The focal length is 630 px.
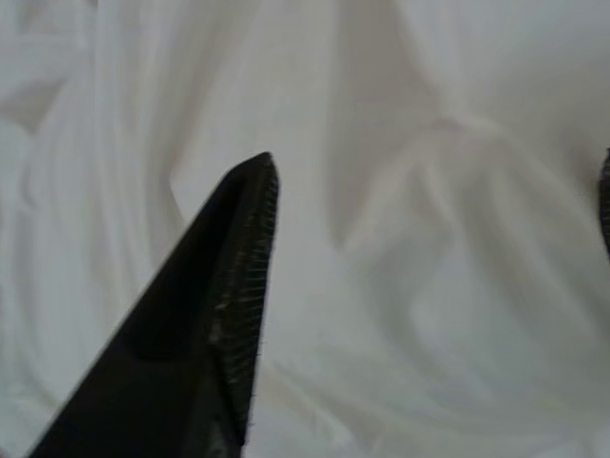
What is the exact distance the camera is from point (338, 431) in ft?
1.000

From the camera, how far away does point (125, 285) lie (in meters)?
0.364

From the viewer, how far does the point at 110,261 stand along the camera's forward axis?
381 millimetres

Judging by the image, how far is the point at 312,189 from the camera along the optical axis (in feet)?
0.652

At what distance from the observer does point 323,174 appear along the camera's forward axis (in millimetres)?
197

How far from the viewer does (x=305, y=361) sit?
23.7cm
